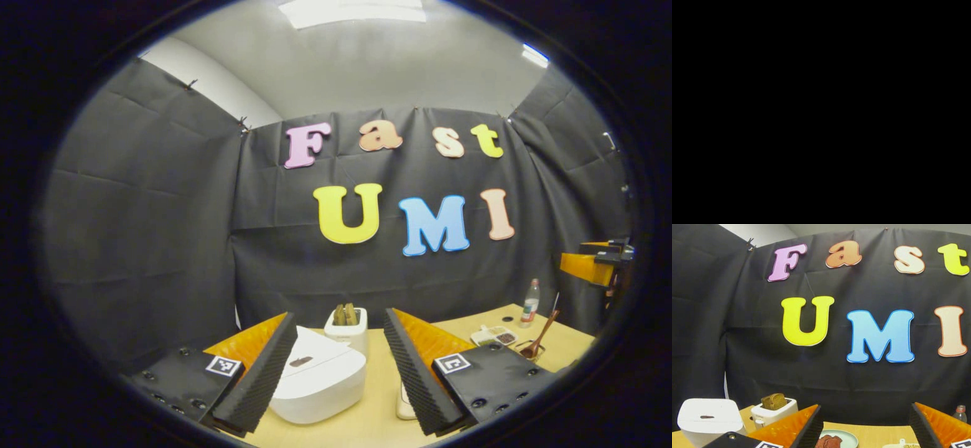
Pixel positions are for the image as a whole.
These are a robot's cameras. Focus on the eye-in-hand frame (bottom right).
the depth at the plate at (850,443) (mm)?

About 532 millimetres

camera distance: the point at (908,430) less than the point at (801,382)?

Yep

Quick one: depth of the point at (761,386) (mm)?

About 985 millimetres

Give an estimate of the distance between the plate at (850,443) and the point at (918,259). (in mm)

About 1176 millimetres

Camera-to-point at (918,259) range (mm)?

About 828 millimetres

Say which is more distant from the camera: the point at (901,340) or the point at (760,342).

The point at (760,342)

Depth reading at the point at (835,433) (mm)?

About 620 millimetres

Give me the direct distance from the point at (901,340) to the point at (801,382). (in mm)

About 601 millimetres

